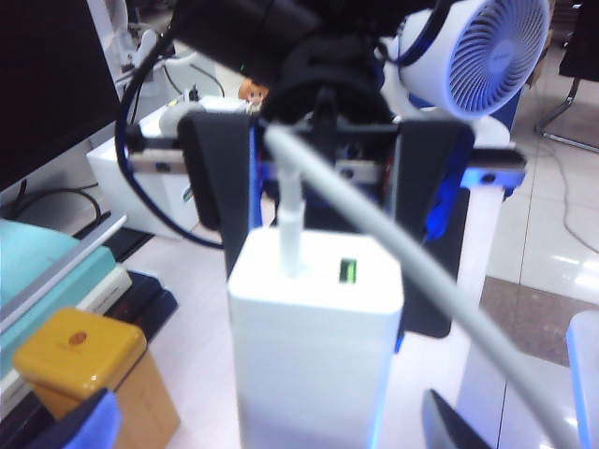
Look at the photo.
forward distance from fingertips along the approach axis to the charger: 0.4 inches
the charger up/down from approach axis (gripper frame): 0.2 inches up
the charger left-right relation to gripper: Right
